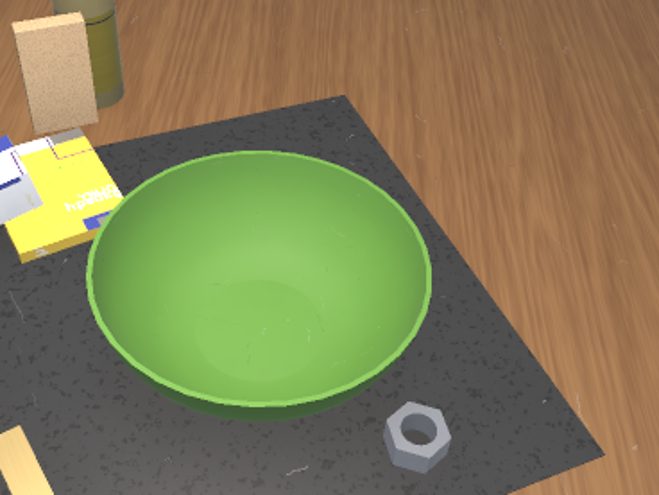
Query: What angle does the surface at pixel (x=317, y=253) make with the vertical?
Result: roughly 52°
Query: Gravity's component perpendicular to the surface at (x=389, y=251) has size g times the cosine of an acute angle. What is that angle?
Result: roughly 62°
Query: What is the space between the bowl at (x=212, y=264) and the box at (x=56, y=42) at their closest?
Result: roughly 14.4 cm
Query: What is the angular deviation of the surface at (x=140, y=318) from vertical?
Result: roughly 46°
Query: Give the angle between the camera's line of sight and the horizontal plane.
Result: roughly 46°
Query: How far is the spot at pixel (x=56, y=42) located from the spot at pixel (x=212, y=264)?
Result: roughly 20.1 cm
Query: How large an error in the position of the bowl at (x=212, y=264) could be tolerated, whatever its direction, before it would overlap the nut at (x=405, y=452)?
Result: roughly 2.3 cm
